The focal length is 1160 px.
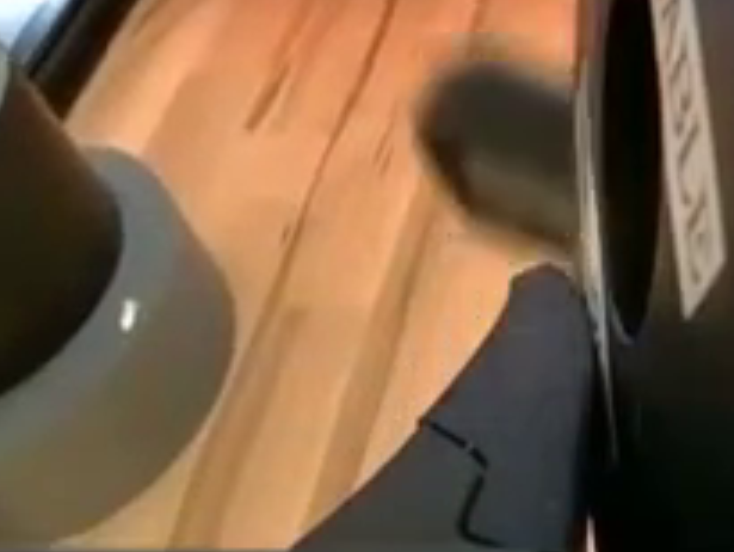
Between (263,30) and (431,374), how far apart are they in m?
0.222

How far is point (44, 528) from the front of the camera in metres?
0.389

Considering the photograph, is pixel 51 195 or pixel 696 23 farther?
pixel 51 195

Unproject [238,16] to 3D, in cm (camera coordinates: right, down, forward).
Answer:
(-6.1, -12.4, 54.9)

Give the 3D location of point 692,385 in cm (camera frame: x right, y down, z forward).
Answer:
(2.0, 0.7, 7.1)

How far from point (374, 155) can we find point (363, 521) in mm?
399

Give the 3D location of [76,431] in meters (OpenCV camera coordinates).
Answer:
(-0.087, 0.046, 0.369)

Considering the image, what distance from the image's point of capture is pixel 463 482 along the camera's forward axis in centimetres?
6.7

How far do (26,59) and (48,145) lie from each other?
198 millimetres

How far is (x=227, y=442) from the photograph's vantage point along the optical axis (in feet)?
1.298

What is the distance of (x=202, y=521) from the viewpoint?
1.247 ft

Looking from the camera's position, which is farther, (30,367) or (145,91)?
(145,91)

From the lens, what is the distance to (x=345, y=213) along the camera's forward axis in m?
0.443

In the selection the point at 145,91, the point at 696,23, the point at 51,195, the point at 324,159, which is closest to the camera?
the point at 696,23

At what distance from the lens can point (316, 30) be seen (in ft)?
1.715

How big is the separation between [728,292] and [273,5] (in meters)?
0.503

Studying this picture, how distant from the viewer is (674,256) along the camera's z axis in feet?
0.242

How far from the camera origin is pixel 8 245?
1.145ft

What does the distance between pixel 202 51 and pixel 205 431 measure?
0.211m

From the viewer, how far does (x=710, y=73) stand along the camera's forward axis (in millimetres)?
68

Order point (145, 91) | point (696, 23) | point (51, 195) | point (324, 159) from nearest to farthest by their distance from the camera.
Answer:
point (696, 23)
point (51, 195)
point (324, 159)
point (145, 91)

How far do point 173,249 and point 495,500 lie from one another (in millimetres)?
338

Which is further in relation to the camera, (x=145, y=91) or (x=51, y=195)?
(x=145, y=91)
